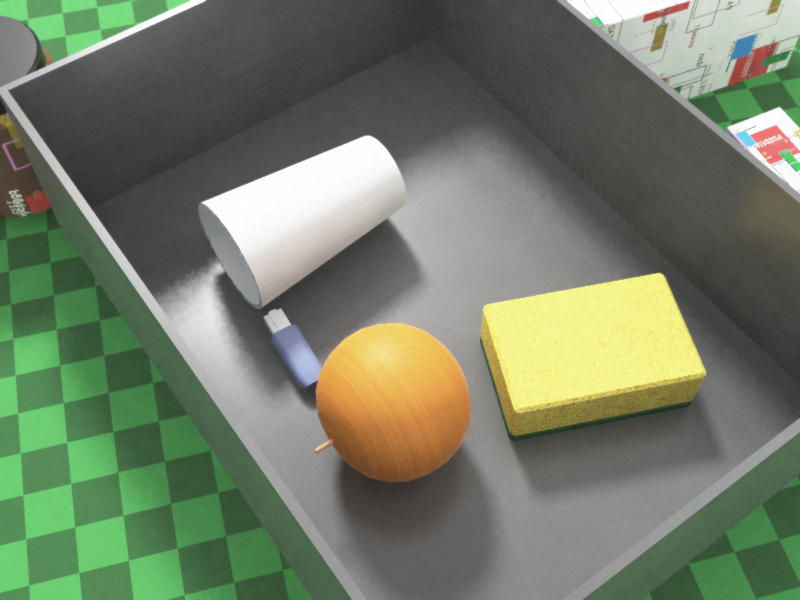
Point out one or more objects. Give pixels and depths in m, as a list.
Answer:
- sponge [589,356]: 0.558 m

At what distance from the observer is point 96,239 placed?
0.521 meters

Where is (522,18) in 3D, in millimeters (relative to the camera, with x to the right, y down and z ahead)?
(76, -175, 637)

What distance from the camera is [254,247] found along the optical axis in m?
0.568

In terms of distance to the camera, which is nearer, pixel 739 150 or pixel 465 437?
pixel 739 150

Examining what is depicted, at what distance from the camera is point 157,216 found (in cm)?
66.0

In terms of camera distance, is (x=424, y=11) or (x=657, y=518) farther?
(x=424, y=11)

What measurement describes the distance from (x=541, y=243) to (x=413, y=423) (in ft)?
0.640

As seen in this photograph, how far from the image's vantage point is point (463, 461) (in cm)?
56.4

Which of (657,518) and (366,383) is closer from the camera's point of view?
(366,383)

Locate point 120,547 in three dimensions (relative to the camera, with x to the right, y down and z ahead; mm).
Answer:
(-148, 131, 541)

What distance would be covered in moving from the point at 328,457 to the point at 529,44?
0.288 metres

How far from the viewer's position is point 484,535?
541 mm

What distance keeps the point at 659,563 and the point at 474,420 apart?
0.144 metres

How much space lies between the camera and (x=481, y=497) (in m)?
0.552

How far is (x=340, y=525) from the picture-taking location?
0.544 meters

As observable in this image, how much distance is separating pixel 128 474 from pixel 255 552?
0.086m

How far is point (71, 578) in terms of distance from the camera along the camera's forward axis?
0.532 m
